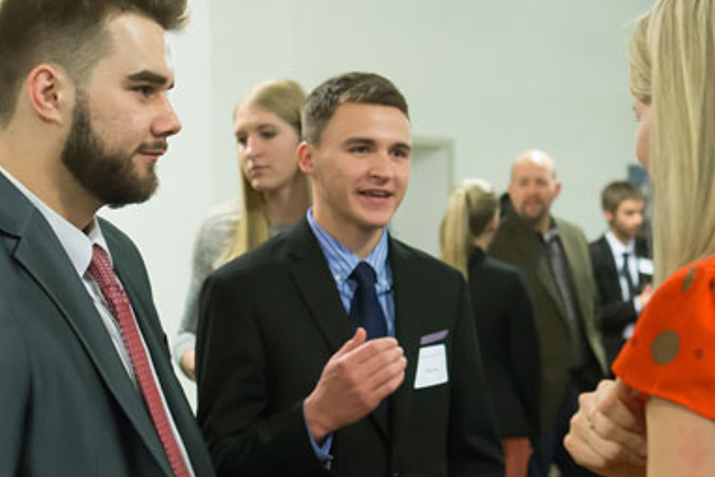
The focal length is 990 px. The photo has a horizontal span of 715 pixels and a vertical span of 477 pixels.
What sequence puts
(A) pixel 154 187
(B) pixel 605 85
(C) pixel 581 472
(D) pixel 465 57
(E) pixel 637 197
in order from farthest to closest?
(B) pixel 605 85
(D) pixel 465 57
(E) pixel 637 197
(C) pixel 581 472
(A) pixel 154 187

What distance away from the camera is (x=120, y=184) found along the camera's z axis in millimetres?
1351

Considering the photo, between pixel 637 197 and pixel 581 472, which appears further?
pixel 637 197

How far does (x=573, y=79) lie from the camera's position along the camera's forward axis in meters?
9.08

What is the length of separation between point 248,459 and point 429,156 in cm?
632

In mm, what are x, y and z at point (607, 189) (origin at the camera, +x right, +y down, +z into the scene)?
(1546, -300, 6125)

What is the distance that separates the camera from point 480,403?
1.99 metres

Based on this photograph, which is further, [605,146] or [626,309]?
[605,146]

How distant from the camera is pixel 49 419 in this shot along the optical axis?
114cm

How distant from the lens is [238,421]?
1.83m

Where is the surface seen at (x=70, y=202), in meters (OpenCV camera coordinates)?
(-0.39, -0.05, 1.34)

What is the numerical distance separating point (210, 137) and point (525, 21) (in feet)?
14.3

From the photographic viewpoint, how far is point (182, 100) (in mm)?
4869

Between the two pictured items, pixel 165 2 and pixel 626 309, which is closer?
pixel 165 2

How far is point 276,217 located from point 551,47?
640 cm

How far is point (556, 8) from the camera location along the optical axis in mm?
8817

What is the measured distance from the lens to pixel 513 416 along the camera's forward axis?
402 cm

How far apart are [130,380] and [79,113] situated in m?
0.37

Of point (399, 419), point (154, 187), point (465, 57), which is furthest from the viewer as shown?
point (465, 57)

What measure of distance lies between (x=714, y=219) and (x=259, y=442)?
0.96 meters

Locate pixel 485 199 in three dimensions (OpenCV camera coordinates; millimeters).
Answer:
(575, -175, 4434)

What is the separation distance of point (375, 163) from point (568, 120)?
7356 millimetres

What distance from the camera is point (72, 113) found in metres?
1.33
